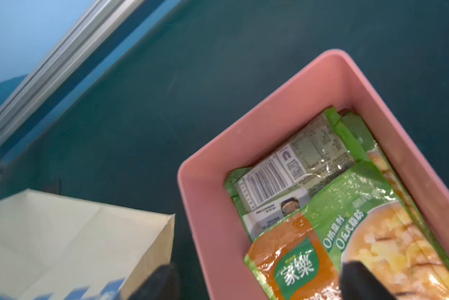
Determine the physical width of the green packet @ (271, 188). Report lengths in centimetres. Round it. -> 5 cm
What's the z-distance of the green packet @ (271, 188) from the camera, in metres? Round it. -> 0.22 m
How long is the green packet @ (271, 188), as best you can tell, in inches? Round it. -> 5 in
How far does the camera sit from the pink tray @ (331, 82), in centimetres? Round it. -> 19 cm
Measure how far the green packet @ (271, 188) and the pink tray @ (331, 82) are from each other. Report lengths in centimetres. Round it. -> 10 cm
